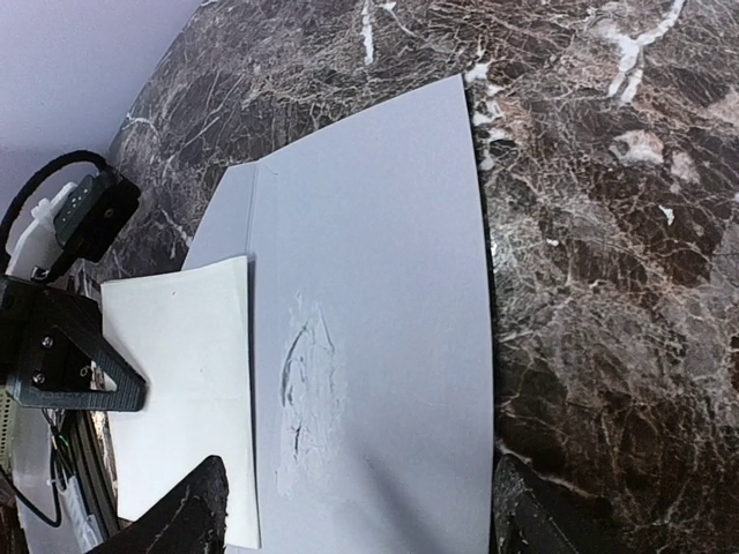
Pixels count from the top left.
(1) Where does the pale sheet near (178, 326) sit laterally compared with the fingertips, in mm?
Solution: left 86 millimeters
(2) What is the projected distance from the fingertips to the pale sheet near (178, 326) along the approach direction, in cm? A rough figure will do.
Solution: roughly 8 centimeters
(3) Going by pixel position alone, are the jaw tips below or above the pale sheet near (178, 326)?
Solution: below
